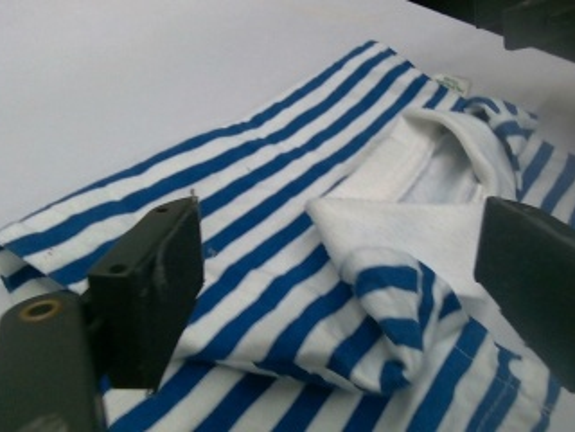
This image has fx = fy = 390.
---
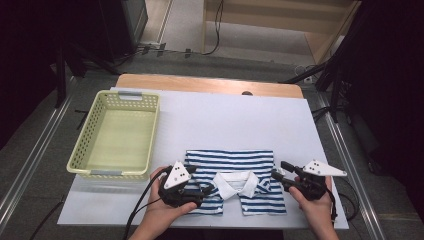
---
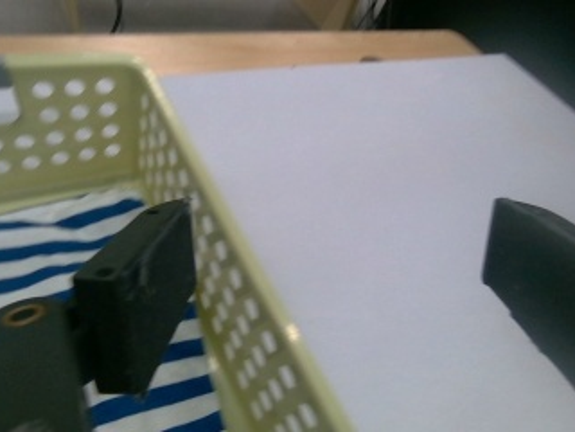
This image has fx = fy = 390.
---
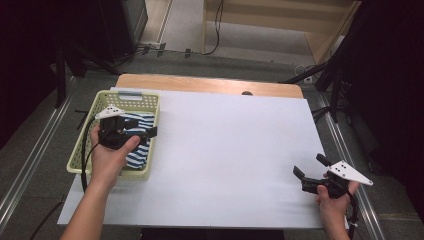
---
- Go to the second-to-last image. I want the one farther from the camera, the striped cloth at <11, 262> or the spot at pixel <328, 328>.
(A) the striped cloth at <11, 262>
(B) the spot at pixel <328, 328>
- (B)
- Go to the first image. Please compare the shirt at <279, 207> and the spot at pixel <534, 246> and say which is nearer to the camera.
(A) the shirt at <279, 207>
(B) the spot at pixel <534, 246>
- (B)
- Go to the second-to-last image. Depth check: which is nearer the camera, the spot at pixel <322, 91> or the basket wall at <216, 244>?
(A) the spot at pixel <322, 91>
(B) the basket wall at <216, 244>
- (B)
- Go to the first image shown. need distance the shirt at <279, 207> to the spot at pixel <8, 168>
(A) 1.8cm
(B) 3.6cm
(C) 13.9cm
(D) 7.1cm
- (C)
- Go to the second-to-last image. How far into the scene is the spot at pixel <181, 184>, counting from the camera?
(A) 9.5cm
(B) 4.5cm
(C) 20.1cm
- (C)
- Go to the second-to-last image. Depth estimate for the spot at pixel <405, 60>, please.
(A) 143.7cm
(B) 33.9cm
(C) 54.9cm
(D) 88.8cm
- (C)
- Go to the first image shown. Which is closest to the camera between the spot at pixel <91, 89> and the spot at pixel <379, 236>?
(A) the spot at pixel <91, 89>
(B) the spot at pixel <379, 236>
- (B)
